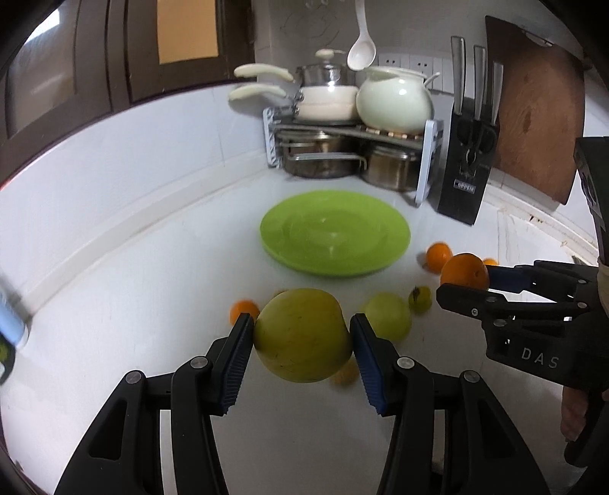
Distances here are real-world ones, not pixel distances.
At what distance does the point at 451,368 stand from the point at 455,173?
33.0cm

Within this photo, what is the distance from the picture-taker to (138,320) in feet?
0.76

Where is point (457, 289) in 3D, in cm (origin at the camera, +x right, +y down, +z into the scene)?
(10.1, 2.0, 12.6)

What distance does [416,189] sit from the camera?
461 millimetres

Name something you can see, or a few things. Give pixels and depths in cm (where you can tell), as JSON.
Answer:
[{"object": "wooden board", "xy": [537, 126]}, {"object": "yellow-green apple", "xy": [303, 335], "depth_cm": 9.4}]

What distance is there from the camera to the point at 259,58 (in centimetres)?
46.5

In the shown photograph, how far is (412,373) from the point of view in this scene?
0.217 feet

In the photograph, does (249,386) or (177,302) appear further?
(177,302)

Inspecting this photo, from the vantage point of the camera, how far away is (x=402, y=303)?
0.19 m

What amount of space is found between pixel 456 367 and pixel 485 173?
0.33 metres

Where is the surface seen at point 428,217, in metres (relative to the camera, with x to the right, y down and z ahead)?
(0.233, -0.075, 0.381)

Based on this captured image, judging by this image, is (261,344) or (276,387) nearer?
(261,344)

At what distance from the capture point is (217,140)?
1.539 ft

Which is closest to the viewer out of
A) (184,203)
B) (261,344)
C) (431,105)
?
(261,344)

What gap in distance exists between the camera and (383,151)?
41.8cm

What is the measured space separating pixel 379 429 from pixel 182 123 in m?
0.57

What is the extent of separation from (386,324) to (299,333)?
11.3cm

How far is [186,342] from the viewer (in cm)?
21.4
